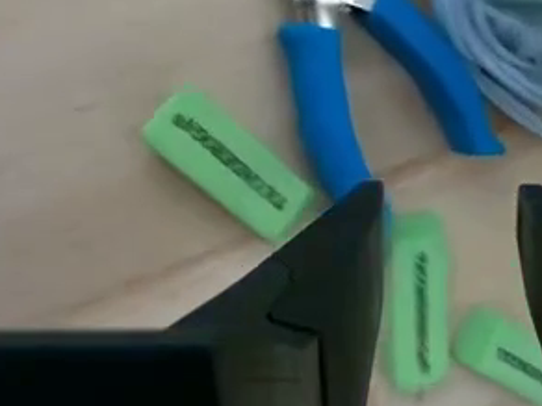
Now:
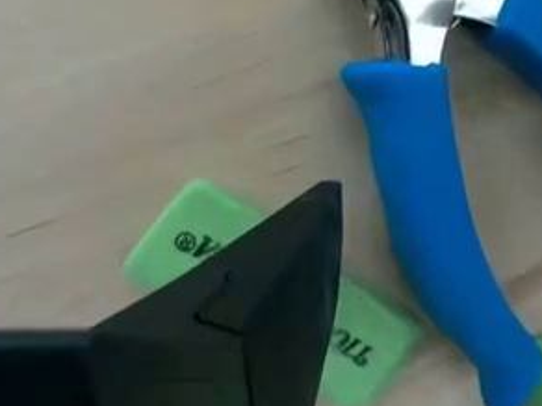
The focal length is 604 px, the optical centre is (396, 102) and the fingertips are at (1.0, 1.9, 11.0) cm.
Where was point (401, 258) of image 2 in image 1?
[306, 145]
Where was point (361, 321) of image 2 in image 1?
[280, 183]
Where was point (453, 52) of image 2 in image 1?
[343, 28]
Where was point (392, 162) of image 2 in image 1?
[305, 86]
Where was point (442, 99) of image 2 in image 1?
[337, 50]
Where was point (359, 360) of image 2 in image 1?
[278, 206]
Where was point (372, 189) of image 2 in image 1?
[291, 103]
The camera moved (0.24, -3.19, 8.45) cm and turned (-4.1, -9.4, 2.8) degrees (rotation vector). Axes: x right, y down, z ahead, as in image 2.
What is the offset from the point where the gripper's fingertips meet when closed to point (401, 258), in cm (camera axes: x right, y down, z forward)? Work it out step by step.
Same point in image 1: (306, 145)
Lens distortion: small
Without the rotation = (306, 145) rotated by (4.1, 9.4, -2.8) degrees = (407, 103)
Disparity in y = 103 - 258 = -155 px
Pixels from centre = 103 - 102 = 1 px
Depth = (focal length · move down - pixels from centre · move ahead) / disparity = (604 · (-3.19) - 1 · 8.45) / (-155) = (-1926.76 - 8.45) / (-155) = -1935.21 / (-155) = 12.5 cm
Right of the camera = (x - centre x) · depth / focal length = (401 - 396) · 12.5 / 604 = 0.1 cm
Down from the camera = (y - centre y) · depth / focal length = (258 - 102) · 12.5 / 604 = 3.2 cm
From the fingertips = (right, down, depth) - fingertips = (0.1, 3.2, 12.5) - (1.0, 1.9, 11.0) = (-0.9, 1.3, 1.5) cm
Between the fingers? maybe
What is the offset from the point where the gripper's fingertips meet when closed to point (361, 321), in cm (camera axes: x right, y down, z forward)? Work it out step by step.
Same point in image 1: (280, 183)
Lens distortion: small
Without the rotation = (280, 183) rotated by (4.1, 9.4, -2.8) degrees = (384, 141)
Disparity in y = 141 - 321 = -180 px
Pixels from centre = 141 - 102 = 39 px
Depth = (focal length · move down - pixels from centre · move ahead) / disparity = (604 · (-3.19) - 39 · 8.45) / (-180) = (-1926.76 - 329.55) / (-180) = -2256.31 / (-180) = 12.5 cm
Right of the camera = (x - centre x) · depth / focal length = (361 - 396) · 12.5 / 604 = -0.7 cm
Down from the camera = (y - centre y) · depth / focal length = (321 - 102) · 12.5 / 604 = 4.5 cm
From the fingertips = (right, down, depth) - fingertips = (-0.7, 4.5, 12.5) - (1.0, 1.9, 11.0) = (-1.7, 2.6, 1.5) cm
Between the fingers? no
